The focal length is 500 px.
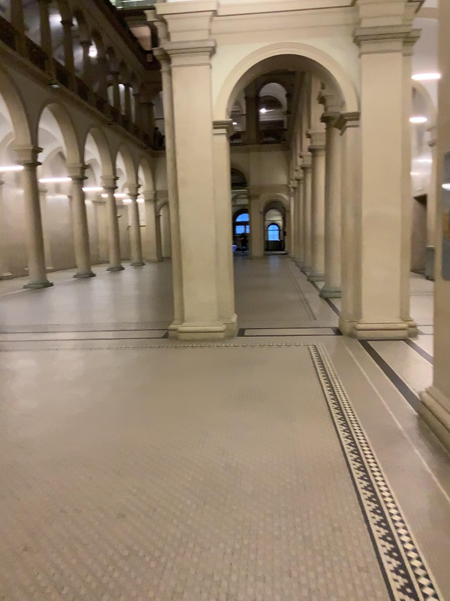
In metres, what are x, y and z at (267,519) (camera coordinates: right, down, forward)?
(0.24, 1.23, 2.72)

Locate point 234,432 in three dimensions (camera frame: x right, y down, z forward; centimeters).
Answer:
(8, 108, 390)

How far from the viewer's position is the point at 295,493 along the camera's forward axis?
297cm

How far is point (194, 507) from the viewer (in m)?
2.85

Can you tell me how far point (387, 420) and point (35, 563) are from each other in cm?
280

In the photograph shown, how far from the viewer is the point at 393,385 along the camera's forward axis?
190 inches

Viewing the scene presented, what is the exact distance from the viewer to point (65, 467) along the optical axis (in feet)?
11.1

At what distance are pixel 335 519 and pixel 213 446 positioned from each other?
1.18 metres

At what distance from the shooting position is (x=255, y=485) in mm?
3068

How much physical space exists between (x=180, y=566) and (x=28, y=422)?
238 centimetres

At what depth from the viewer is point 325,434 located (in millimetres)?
3803

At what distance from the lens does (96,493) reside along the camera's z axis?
3037 millimetres

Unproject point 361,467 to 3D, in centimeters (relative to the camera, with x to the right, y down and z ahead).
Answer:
(90, 114, 327)

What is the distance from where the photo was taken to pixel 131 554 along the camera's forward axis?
2447mm

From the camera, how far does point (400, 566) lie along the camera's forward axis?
2.30 meters
